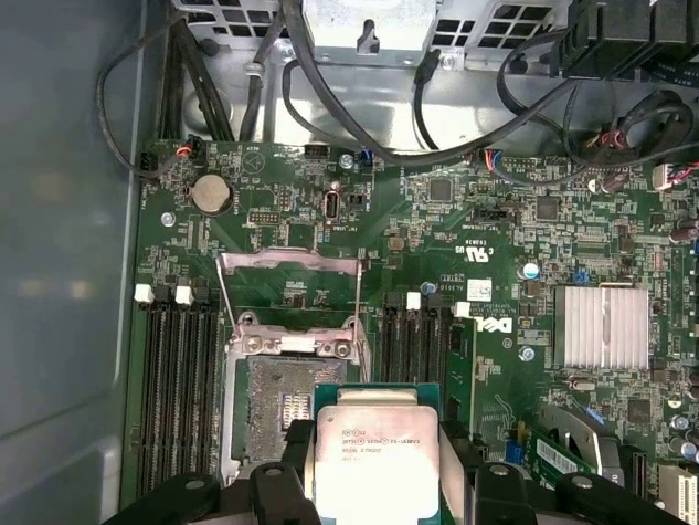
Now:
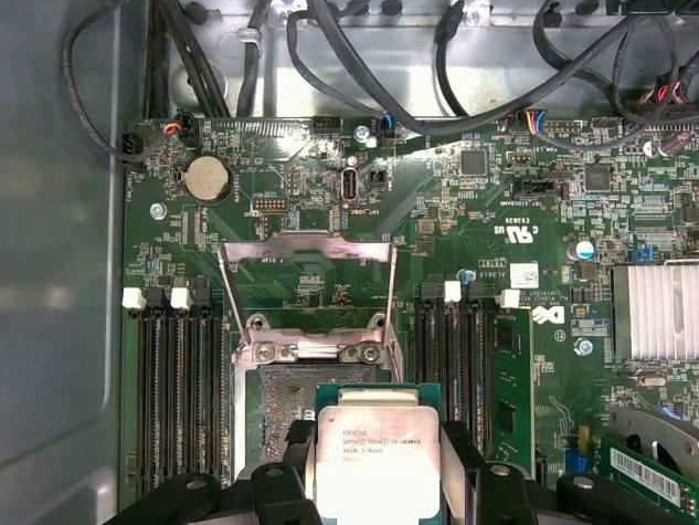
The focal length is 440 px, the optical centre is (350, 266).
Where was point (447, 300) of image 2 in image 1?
[409, 308]
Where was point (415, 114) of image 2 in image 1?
[394, 146]
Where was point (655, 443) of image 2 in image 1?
[567, 435]
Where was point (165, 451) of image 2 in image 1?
[164, 425]
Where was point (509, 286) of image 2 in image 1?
[465, 299]
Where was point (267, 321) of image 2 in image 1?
[257, 317]
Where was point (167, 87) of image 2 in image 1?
[180, 110]
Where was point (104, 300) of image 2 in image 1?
[118, 293]
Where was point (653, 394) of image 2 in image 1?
[584, 397]
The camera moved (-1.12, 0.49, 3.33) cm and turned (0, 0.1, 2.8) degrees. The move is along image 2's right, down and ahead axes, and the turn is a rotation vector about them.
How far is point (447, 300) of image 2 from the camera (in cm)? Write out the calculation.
Match in image 1: (409, 308)
Lens distortion: small
Without the rotation = (409, 308) rotated by (0, -0.1, -2.8) degrees = (410, 305)
Parallax in x = 410 - 447 = -37 px
Pixels from centre = 410 - 350 = 60 px
Depth = (focal length * move right - pixels from centre * move ahead) / parallax = (440 * (-1.12) - 60 * 3.33) / (-37) = (-492.8 - 199.8) / (-37) = -692.6 / (-37) = 18.7 cm
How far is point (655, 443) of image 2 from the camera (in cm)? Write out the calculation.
Match in image 1: (567, 435)
Lens distortion: small
Without the rotation = (567, 435) rotated by (0, -0.1, -2.8) degrees = (574, 424)
Parallax in x = 574 - 655 = -81 px
Pixels from centre = 574 - 350 = 224 px
Depth = (focal length * move right - pixels from centre * move ahead) / parallax = (440 * (-1.12) - 224 * 3.33) / (-81) = (-492.8 - 745.92) / (-81) = -1238.72 / (-81) = 15.3 cm
